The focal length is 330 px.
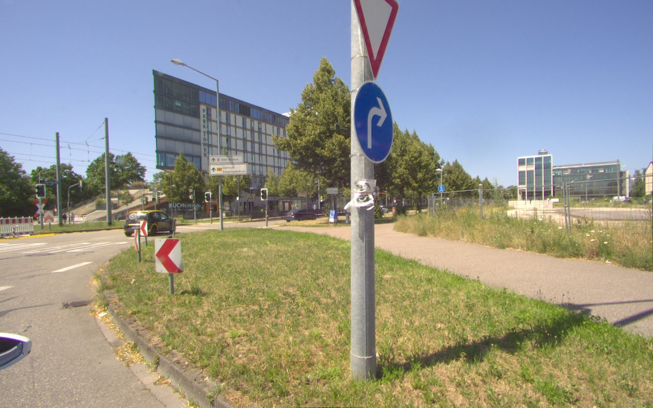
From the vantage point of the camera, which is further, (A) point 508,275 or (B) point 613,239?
(B) point 613,239

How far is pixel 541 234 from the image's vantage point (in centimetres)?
936

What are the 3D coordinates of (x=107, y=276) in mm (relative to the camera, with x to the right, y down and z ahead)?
(-4370, 1269, 6669)

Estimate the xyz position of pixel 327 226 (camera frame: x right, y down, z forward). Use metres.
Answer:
(0.05, 1.21, 26.35)

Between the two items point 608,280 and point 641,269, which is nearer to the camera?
point 608,280

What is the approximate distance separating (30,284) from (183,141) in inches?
2882

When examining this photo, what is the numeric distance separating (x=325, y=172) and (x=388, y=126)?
2537 cm

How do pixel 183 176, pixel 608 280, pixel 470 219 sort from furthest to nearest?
1. pixel 183 176
2. pixel 470 219
3. pixel 608 280

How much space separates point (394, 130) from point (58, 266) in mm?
10038

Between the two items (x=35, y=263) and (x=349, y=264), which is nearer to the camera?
(x=349, y=264)

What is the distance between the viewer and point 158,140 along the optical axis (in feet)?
225

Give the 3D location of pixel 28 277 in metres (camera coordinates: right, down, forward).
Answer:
(-6.51, 1.41, 7.29)

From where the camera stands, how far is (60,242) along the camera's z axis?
50.5 ft

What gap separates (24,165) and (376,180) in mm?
86041

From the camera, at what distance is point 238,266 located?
25.9 ft

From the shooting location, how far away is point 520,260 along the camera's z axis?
8530mm

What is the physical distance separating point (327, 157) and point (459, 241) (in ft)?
51.3

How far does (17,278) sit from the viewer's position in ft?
23.9

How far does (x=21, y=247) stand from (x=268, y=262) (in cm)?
1199

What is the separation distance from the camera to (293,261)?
27.3 ft

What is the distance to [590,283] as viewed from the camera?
5.99 m

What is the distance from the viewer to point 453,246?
1155 cm

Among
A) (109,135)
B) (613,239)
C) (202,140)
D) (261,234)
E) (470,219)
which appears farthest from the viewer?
(202,140)
